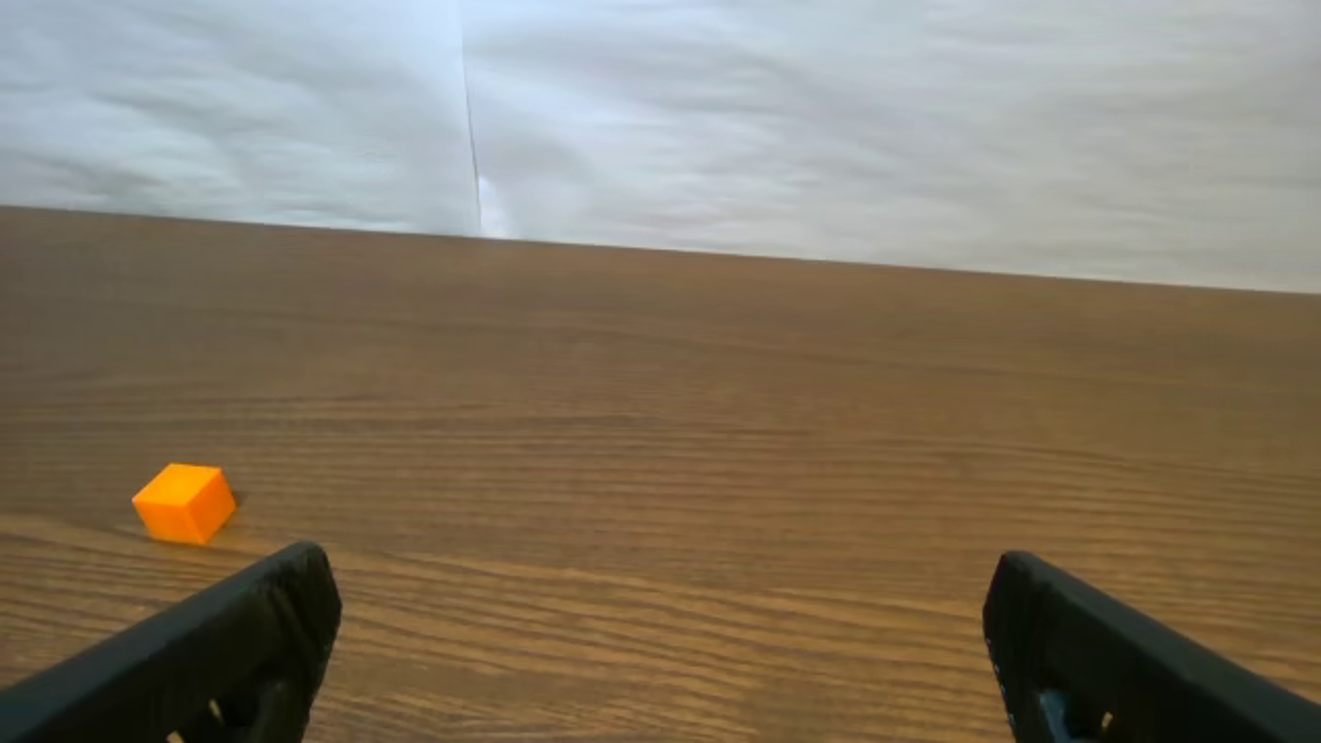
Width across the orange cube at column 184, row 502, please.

about 4 centimeters

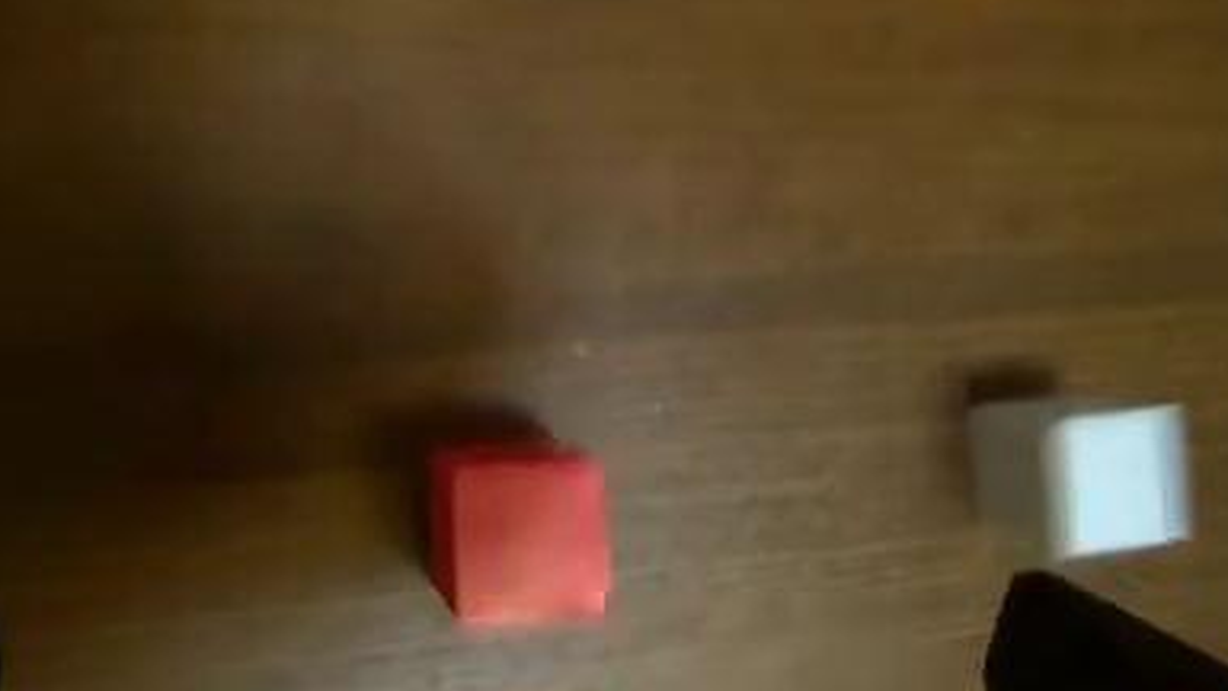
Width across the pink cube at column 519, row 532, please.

about 3 centimeters

